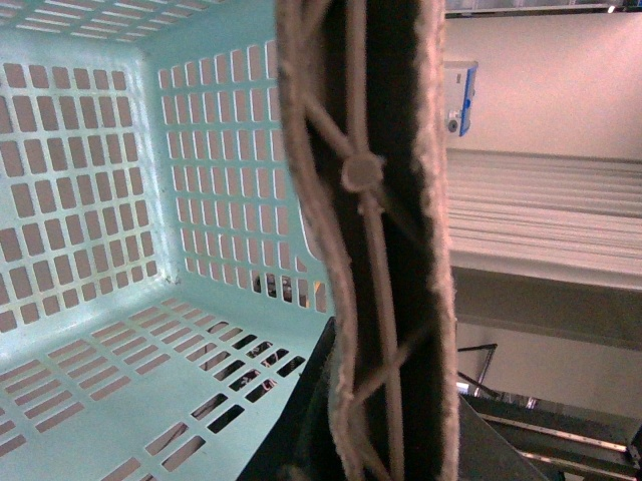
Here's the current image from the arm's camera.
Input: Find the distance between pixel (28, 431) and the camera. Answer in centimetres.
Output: Pixel (28, 431) sits about 23.0 centimetres away.
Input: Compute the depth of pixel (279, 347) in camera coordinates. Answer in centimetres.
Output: Somewhere near 29.6 centimetres.
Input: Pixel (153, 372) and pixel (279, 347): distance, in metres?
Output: ~0.088 metres
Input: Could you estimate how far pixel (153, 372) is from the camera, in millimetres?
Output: Roughly 273 millimetres from the viewpoint.
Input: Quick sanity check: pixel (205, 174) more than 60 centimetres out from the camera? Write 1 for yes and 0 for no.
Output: 0
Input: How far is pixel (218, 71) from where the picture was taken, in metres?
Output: 0.276 metres.
